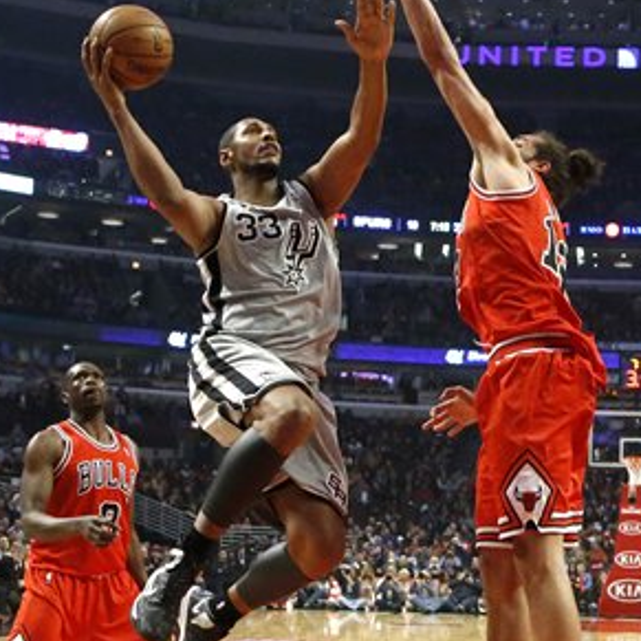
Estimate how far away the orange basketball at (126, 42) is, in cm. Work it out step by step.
Edge pixels: (111, 7), (158, 81)
Actual size ≈ 28.6 cm
Apparent size = sqrt((158 - 111)^2 + (81 - 7)^2) = 88 px
Focal length ≈ 1490 px
Depth = focal length * actual size / apparent size = 1490 * 28.6 / 88 = 484.2 cm
